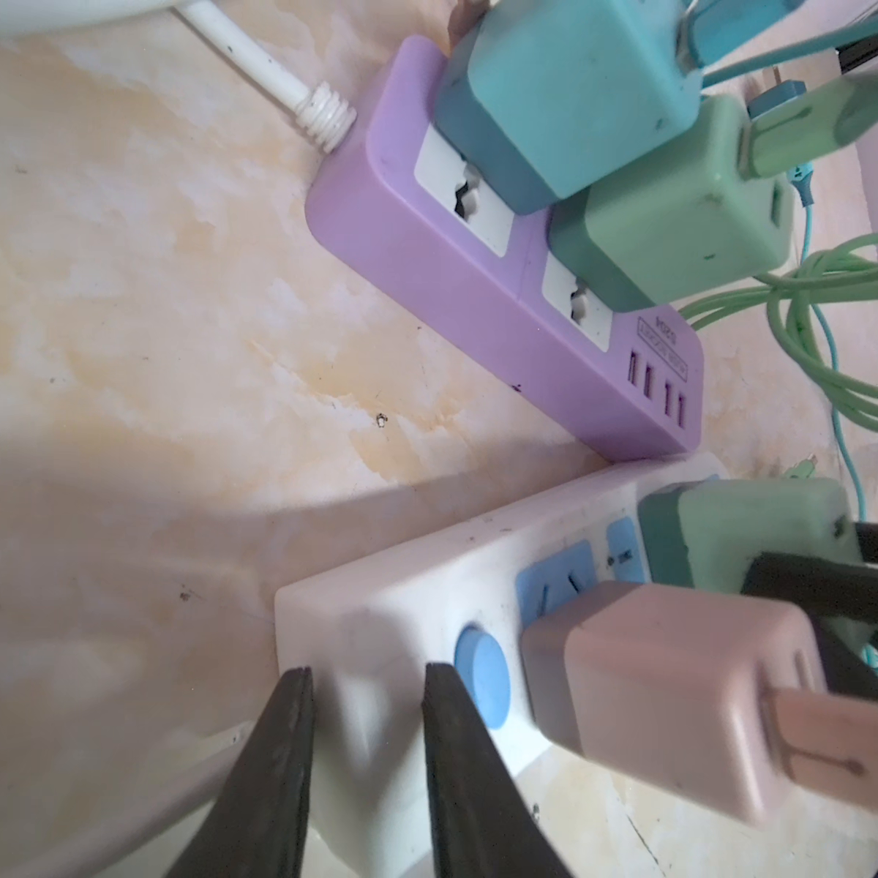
### If the image gets a direction arrow showing which way the gripper must move to reach the purple power strip, does it point left or right?
right

### Would a small move of the gripper to the camera's left take it farther from the green adapter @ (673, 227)?
yes

### If the camera had to face the green adapter squarely, which way would it rotate, left or right?
right

### Should a hand pushing the purple power strip toward the gripper rest on its left side, camera's view?
no

